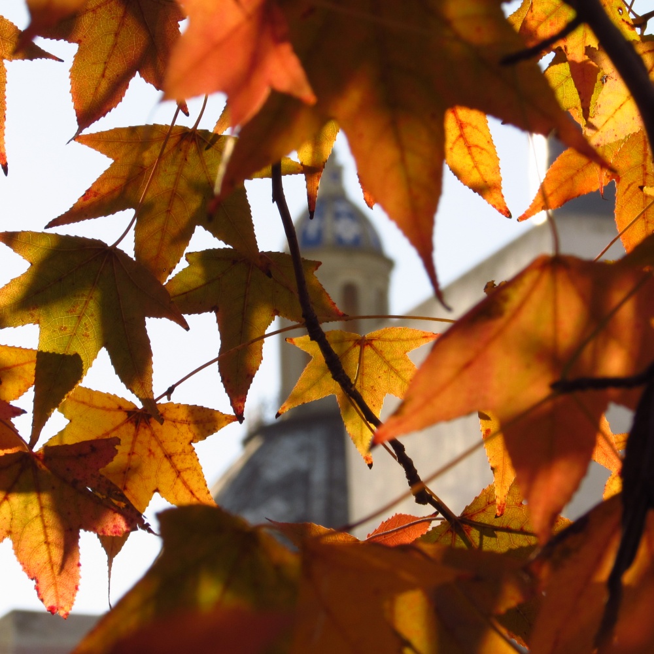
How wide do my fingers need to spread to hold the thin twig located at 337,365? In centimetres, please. 0.8
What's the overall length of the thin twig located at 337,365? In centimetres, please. 28.1
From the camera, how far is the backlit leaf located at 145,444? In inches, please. 33.1
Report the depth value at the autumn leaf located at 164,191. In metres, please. 0.838
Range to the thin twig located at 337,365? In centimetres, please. 84.1
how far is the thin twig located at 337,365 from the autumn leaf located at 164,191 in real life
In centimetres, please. 16.8
